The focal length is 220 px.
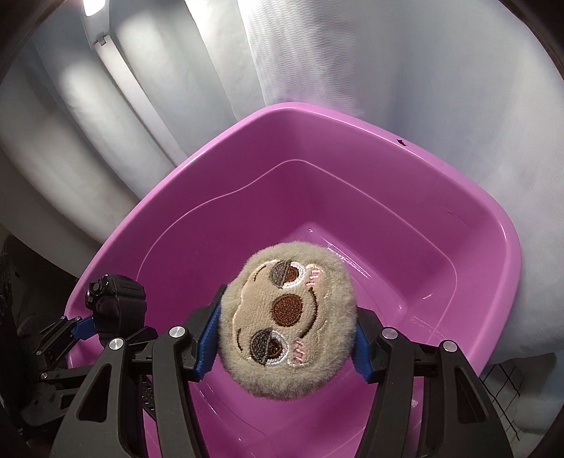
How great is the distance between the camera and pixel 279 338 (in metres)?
0.084

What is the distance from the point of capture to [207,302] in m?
0.293

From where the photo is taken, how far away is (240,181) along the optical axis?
218 mm

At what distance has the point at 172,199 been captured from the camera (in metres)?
0.181

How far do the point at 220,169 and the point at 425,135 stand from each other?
20.0 centimetres

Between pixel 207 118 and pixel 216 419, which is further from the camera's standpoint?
pixel 207 118

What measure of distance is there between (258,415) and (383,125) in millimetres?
357

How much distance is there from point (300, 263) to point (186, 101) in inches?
14.35

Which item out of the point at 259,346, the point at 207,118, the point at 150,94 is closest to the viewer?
the point at 259,346

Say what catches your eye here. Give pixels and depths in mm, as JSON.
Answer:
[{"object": "round beige plush sloth-face charm", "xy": [286, 317], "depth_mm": 87}, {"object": "basin", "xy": [458, 197], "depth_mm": 104}]

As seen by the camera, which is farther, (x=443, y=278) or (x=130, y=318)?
(x=443, y=278)

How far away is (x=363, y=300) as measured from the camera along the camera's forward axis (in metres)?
0.256

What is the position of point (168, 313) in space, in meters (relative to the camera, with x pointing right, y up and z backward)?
(-0.155, -0.098, -0.251)

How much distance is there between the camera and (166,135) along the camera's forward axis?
31.8 centimetres

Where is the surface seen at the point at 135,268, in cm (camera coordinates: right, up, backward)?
(-15.6, -3.0, -18.9)

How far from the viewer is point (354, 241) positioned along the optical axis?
0.856 ft

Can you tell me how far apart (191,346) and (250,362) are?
2.6cm

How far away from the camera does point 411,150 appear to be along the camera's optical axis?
0.120 metres
